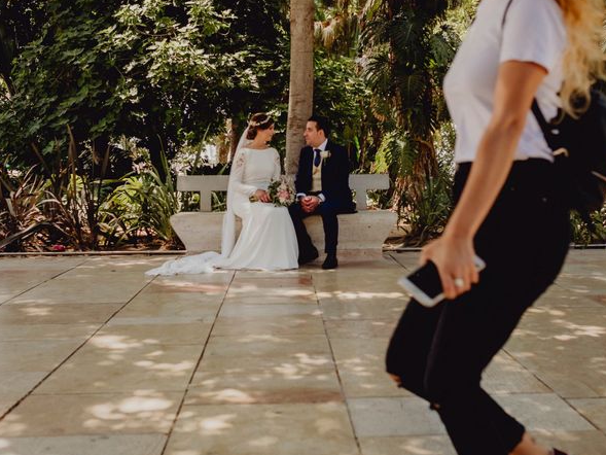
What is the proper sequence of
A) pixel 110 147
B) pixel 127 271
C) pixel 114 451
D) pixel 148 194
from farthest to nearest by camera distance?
pixel 110 147, pixel 148 194, pixel 127 271, pixel 114 451

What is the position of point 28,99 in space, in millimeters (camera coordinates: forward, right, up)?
(12846, -4523, 2109)

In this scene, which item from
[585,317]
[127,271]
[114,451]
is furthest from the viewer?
[127,271]

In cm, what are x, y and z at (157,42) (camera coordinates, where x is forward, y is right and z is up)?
(1200, -223, 284)

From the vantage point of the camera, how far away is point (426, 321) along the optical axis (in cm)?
229

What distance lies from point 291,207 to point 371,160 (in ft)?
30.5

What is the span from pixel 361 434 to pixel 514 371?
1.52 m

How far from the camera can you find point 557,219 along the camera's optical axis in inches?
83.9

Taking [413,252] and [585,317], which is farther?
[413,252]

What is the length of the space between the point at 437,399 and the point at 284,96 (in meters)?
10.9

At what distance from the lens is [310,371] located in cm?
482

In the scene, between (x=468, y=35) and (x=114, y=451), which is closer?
(x=468, y=35)

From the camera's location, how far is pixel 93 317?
6.50m

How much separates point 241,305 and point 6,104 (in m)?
8.15

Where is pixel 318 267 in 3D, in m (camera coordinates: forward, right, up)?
(9.48, 0.19, -0.48)

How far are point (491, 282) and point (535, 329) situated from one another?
4.07m

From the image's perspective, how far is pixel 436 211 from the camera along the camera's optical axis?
11357 millimetres

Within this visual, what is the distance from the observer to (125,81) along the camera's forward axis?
12095mm

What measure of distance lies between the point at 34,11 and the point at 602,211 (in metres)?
11.6

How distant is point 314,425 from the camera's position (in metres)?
3.82

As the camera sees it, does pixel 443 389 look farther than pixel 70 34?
No

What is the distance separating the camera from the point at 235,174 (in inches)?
392

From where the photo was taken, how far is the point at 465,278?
2.02 metres
